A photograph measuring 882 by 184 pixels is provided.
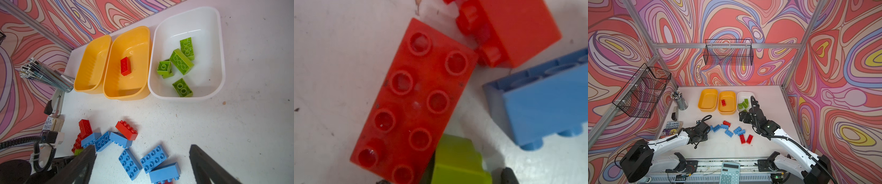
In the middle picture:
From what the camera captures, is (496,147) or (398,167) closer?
(398,167)

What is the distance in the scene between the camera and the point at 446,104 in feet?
0.233

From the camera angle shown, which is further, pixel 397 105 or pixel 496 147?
pixel 496 147

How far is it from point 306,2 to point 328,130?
0.062 metres

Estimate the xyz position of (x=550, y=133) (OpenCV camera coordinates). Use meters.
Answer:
(0.040, 0.014, 0.066)

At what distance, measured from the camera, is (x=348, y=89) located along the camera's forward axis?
3.68 inches

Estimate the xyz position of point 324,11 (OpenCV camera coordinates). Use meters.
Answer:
(-0.058, -0.038, 0.088)

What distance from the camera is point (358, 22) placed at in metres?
0.089

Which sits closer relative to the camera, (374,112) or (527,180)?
(374,112)

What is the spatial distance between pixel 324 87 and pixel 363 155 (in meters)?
0.043

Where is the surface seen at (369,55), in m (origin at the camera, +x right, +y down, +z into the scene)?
(-0.036, -0.018, 0.091)

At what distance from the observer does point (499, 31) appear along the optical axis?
0.062 m

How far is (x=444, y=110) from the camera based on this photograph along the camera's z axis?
7.1cm

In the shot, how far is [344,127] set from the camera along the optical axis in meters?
0.096

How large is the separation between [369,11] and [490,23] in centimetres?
6.1

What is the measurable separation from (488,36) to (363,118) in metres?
0.073

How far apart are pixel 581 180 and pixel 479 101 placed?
7.0cm

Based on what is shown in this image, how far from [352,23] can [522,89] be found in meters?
0.084

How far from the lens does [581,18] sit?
0.288 ft

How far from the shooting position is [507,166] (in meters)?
0.099

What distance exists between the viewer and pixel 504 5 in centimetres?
6.1
